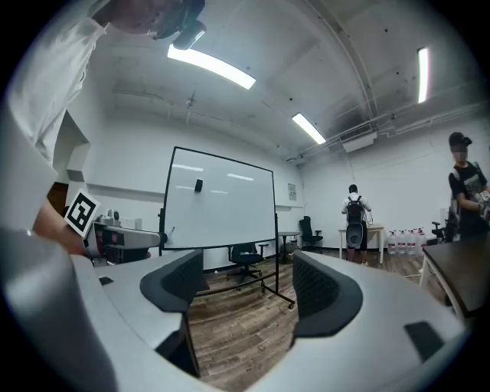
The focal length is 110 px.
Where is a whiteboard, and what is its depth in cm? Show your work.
Pixel: (219, 202)
Endpoints: (217, 155), (217, 247)
Apparent size = 247 − 155 = 92 px
True size ≈ 92.1 cm
Distance = focal length × true size ÷ apparent size = 110 × 92.1 ÷ 92 = 110.1 cm
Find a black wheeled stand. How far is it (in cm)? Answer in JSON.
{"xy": [276, 282], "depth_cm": 131.3}
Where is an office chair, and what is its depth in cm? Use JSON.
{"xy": [246, 256], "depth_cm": 196.0}
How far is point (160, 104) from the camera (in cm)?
167.4
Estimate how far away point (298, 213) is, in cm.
404.9
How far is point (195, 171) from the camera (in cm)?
104.1
